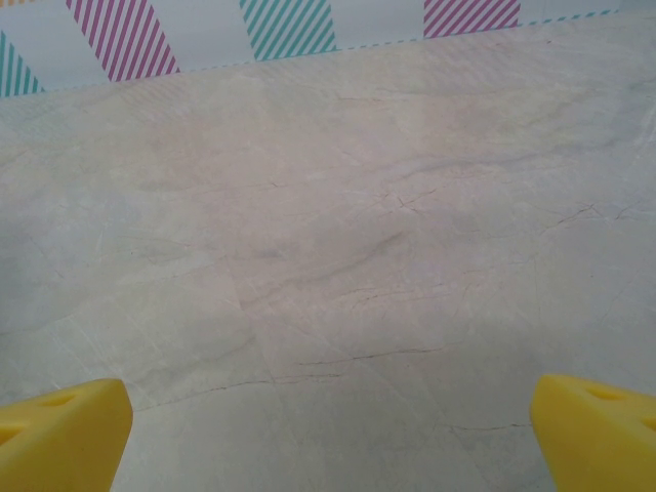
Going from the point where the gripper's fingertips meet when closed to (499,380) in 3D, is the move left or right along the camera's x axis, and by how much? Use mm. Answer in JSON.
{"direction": "right", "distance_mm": 70}

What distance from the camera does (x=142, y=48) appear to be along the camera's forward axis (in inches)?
16.76

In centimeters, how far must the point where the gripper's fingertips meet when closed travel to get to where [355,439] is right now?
7.7

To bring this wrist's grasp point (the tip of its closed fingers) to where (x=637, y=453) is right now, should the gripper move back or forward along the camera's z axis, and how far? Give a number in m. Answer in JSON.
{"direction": "back", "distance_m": 0.029}

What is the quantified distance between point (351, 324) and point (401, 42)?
0.305 meters

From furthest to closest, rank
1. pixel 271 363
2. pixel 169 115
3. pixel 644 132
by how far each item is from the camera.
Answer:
pixel 169 115
pixel 644 132
pixel 271 363

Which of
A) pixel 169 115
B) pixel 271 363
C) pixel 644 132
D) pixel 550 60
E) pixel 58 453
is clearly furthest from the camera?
pixel 169 115

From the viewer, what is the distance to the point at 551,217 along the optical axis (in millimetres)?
213

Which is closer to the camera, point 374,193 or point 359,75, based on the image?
point 374,193

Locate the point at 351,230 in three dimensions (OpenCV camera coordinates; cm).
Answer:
(1.6, -1.0, 23.1)

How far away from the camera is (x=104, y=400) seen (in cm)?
8.4

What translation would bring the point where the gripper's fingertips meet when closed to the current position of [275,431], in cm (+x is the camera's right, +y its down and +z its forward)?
(-2.1, 4.1, 7.2)

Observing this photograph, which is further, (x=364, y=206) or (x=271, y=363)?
(x=364, y=206)

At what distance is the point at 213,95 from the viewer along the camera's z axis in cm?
37.0

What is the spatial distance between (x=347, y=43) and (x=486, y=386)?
0.364 meters

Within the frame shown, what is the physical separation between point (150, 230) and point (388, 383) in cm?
18.1

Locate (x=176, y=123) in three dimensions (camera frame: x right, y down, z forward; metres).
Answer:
(-0.127, -0.107, 0.348)

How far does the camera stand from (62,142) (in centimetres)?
36.1

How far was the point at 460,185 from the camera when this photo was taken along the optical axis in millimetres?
241

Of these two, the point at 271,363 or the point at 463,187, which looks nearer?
the point at 271,363

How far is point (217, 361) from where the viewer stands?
0.190 metres

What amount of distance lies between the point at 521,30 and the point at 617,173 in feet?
0.661

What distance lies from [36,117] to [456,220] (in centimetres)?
42.5

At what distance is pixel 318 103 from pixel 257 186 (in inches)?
4.12

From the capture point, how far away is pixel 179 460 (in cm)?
16.3

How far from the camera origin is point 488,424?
0.502 feet

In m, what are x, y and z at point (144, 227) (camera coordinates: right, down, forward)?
(-0.118, -0.013, 0.265)
